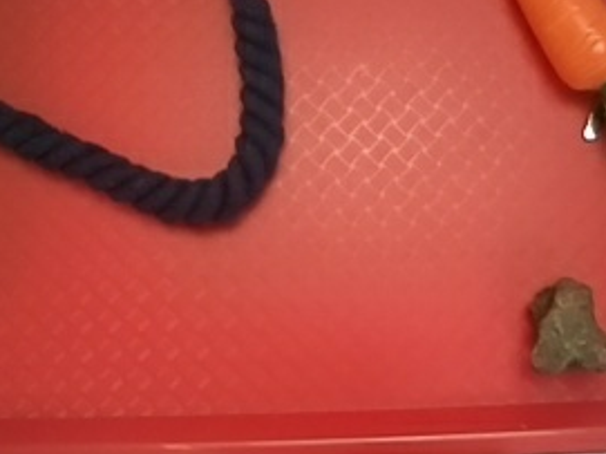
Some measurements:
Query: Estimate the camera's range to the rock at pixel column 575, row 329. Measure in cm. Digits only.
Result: 27.8
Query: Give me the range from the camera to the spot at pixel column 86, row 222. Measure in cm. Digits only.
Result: 31.3
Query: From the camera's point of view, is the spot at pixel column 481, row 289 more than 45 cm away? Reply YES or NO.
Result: NO
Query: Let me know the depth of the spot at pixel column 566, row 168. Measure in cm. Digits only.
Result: 30.1
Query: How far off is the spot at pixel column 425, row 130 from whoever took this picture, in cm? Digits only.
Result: 30.7
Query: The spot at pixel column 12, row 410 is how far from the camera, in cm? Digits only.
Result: 30.7
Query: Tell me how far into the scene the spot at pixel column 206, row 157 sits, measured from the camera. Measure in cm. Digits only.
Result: 31.2
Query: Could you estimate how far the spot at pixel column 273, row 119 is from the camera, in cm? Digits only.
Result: 30.5
